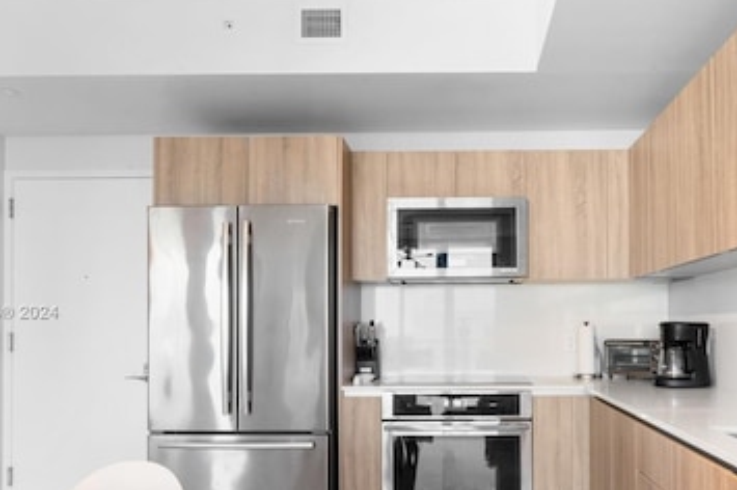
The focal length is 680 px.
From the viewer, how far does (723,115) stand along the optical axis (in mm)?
2112

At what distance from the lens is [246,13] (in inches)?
131

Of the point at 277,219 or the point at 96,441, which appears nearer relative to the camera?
the point at 277,219

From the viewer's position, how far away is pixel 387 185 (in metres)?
3.77

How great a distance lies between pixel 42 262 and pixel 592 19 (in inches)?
137

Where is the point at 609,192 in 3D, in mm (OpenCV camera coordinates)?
(1328, -291, 3626)

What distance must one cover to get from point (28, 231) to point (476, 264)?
275 cm

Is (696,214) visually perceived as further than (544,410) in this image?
No

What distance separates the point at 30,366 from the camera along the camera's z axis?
4328mm

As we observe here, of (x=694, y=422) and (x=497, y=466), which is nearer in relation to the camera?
(x=694, y=422)

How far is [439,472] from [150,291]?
66.5 inches

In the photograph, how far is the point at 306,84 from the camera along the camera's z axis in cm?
337

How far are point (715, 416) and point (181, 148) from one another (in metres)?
2.82

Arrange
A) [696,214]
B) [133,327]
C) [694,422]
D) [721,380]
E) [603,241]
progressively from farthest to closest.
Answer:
[133,327] > [603,241] > [721,380] > [696,214] > [694,422]

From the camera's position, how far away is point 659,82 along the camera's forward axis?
3.19 metres

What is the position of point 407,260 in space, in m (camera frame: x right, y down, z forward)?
(0.22, 0.09, 3.65)

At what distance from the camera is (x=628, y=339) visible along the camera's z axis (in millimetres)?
3739

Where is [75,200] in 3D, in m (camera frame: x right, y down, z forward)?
(-1.74, -0.25, 4.40)

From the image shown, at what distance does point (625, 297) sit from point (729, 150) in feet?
6.34

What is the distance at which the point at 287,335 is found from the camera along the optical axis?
3382 millimetres

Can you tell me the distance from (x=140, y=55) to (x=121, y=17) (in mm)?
196

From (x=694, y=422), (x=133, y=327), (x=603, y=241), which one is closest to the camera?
(x=694, y=422)

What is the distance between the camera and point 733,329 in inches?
112
